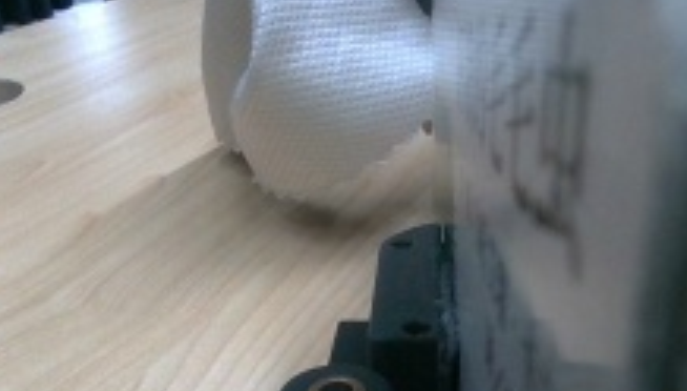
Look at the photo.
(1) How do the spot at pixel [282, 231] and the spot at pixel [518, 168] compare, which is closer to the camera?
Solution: spot at pixel [518, 168]
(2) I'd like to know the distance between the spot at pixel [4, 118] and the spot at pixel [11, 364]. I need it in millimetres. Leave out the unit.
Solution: 216
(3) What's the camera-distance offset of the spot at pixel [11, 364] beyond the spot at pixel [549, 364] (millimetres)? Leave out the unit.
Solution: 191
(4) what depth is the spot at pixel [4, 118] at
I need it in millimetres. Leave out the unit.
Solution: 421
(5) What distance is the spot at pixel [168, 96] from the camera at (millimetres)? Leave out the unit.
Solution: 445
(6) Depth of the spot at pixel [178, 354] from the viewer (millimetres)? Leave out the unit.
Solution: 246
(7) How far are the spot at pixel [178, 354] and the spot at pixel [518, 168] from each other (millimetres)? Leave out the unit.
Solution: 204
